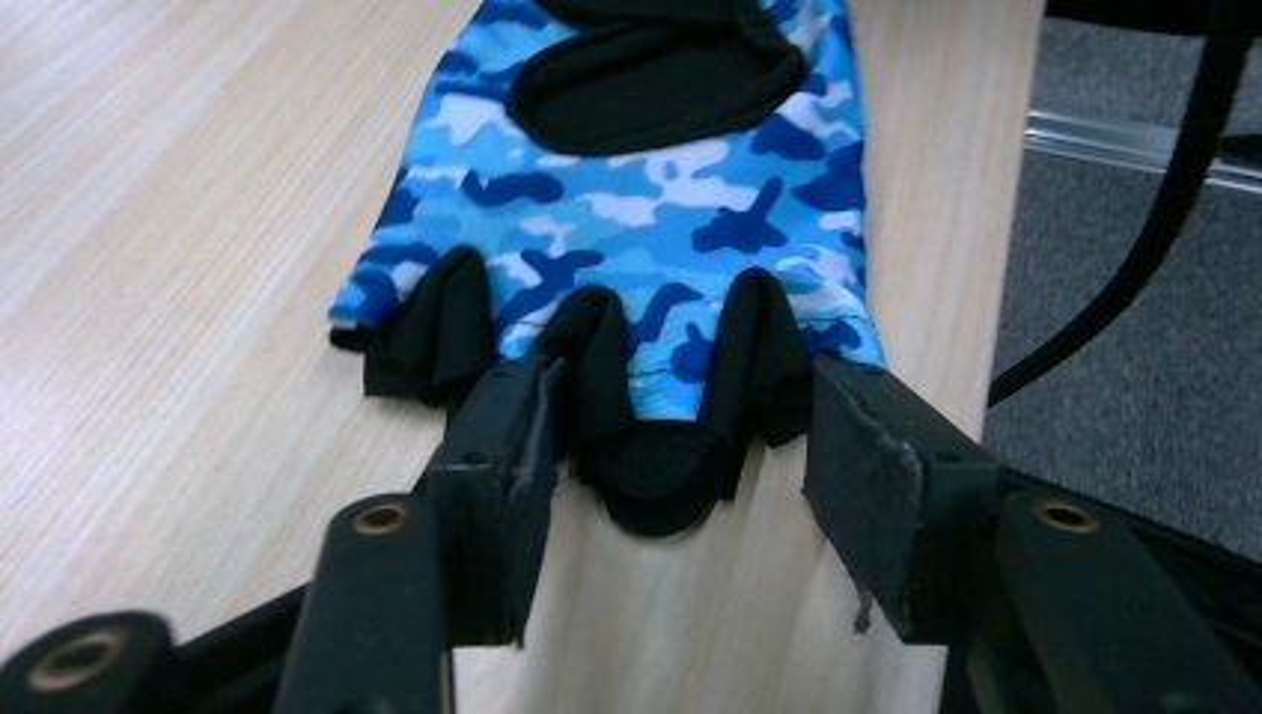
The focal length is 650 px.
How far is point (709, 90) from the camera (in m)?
0.14
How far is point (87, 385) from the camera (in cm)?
12.7
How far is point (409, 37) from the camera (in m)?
0.17
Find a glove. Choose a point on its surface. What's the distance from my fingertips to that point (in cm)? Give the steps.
Where the fingertips would meet: at (686, 400), depth ≈ 11.4 cm
Glove: at (620, 230), depth ≈ 12.6 cm
Forward = object depth - fingertip depth = 12.6 - 11.4 = 1.2 cm
Right of the fingertips ≈ -1.2 cm
Down from the fingertips ≈ -3.2 cm
Distance = sqrt(forward^2 + right^2 + down^2) = sqrt(1.2^2 + (-1.2)^2 + (-3.2)^2) = 3.6 cm
